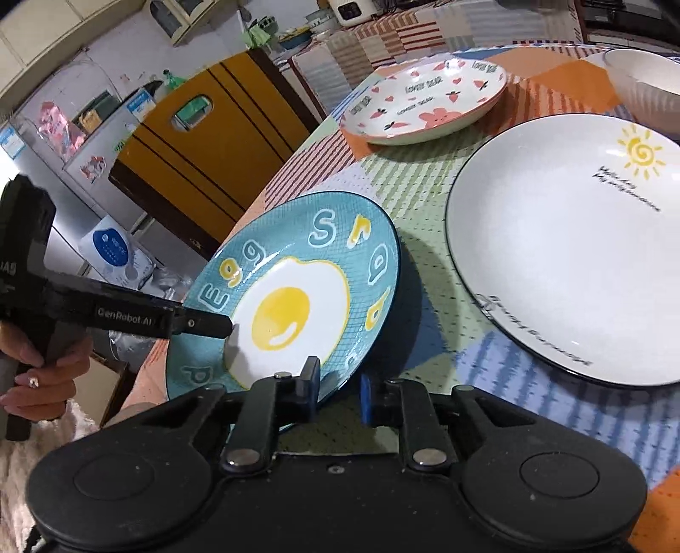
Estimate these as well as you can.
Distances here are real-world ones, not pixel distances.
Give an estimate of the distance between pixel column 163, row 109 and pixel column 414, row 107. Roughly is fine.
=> Straight line: 46 centimeters.
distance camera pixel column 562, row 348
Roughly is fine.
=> 12 centimeters or so.
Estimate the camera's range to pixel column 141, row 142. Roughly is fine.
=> It's 45 centimeters away.
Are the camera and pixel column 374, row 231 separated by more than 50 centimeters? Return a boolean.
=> False
